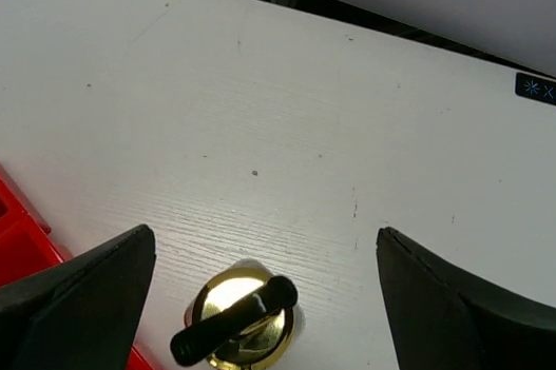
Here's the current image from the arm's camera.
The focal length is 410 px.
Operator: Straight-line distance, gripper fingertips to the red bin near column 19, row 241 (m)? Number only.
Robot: 0.27
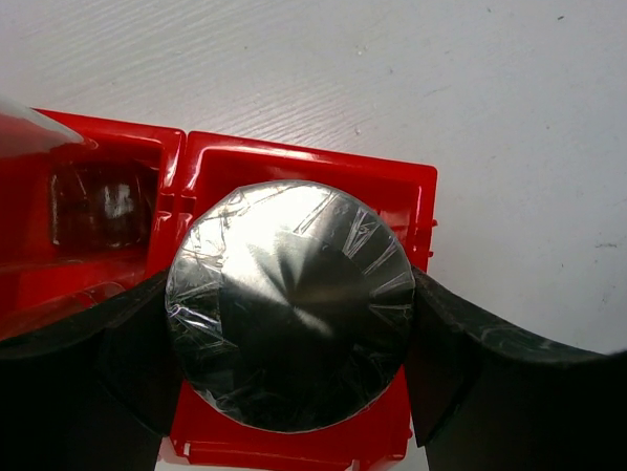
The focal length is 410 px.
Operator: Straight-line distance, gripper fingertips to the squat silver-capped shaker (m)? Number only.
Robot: 0.04
